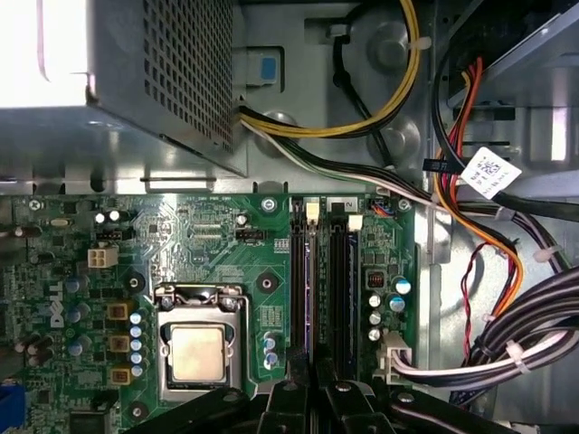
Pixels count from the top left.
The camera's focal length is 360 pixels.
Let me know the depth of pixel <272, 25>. About 0.202 m.
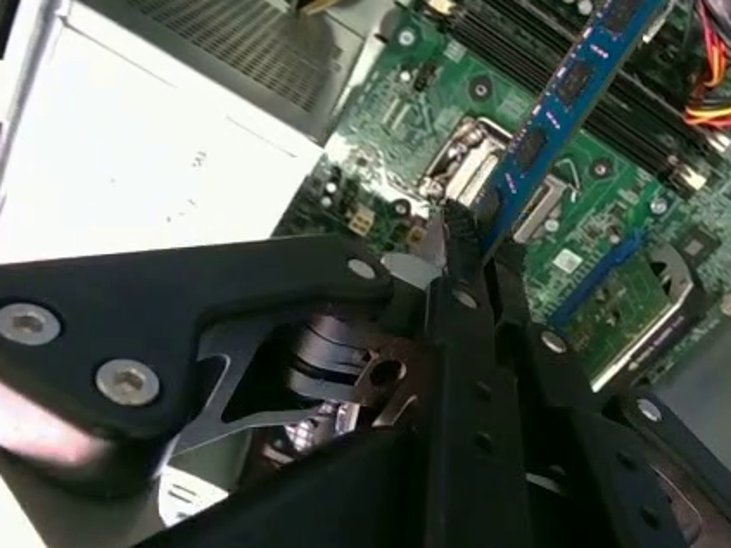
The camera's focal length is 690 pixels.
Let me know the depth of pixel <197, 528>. About 0.065 m.
